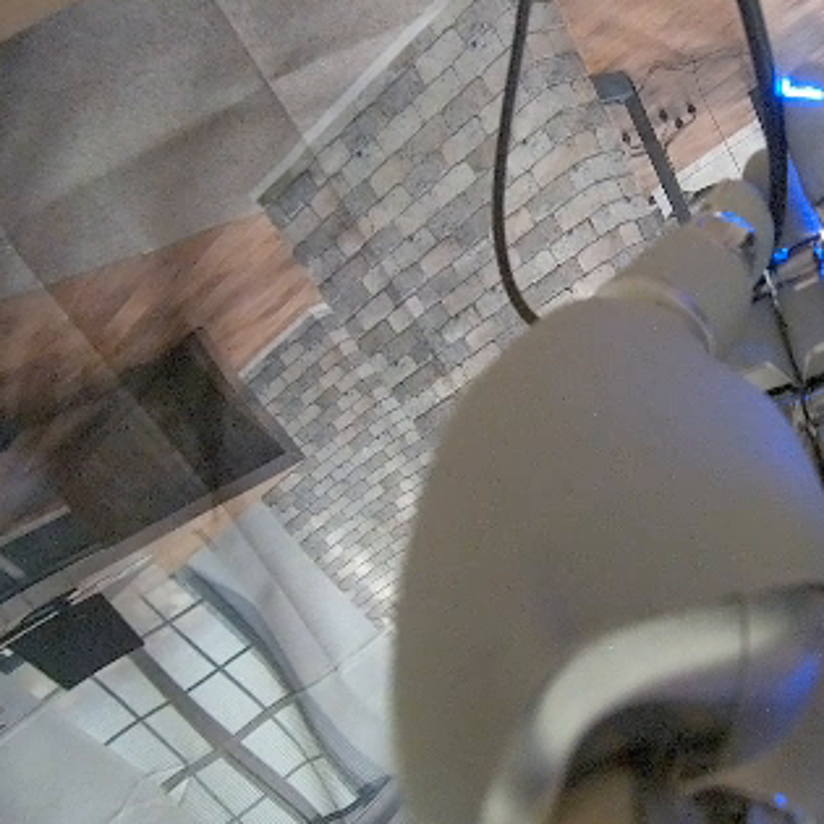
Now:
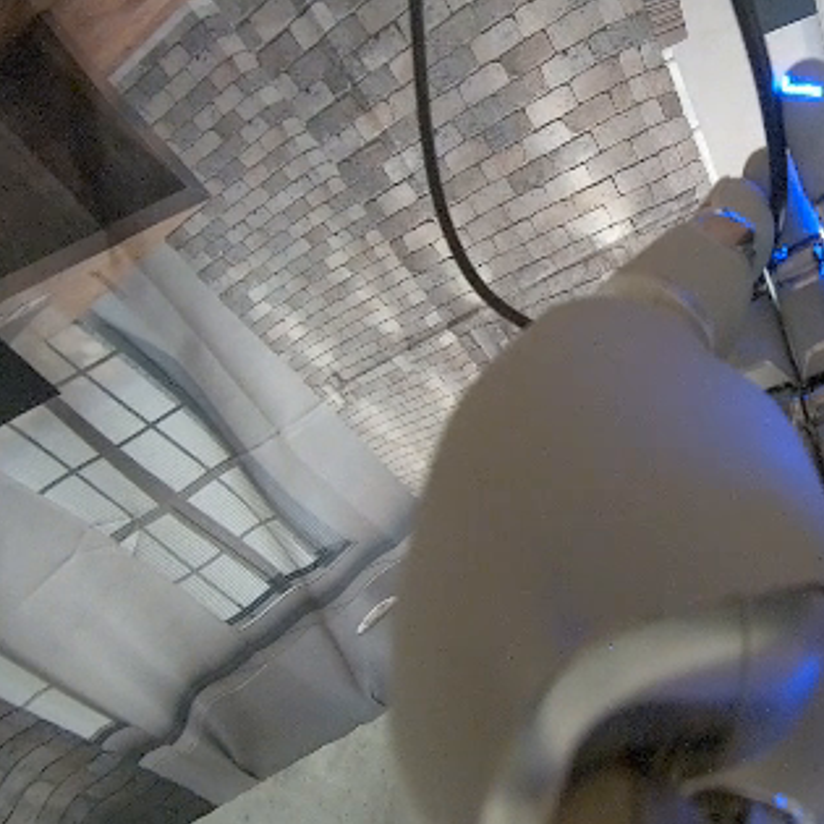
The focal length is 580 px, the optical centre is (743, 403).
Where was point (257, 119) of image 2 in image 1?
[352, 390]
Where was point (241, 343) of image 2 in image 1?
[313, 585]
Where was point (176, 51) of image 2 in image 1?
[294, 346]
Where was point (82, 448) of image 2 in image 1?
[153, 696]
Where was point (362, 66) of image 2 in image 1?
[443, 341]
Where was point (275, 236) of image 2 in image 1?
[355, 485]
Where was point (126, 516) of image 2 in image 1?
[180, 763]
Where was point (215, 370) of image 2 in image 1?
[287, 611]
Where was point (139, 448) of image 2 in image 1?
[205, 692]
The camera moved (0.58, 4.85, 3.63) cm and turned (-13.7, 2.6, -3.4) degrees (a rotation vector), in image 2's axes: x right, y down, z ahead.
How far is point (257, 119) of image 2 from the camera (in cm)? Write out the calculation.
Match in image 1: (352, 390)
Lens distortion: small, but non-square pixels can throw off triangulation
Depth ≈ 44.0 cm
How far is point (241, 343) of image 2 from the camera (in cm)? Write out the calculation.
Match in image 1: (313, 585)
Lens distortion: small, but non-square pixels can throw off triangulation
Depth ≈ 49.9 cm
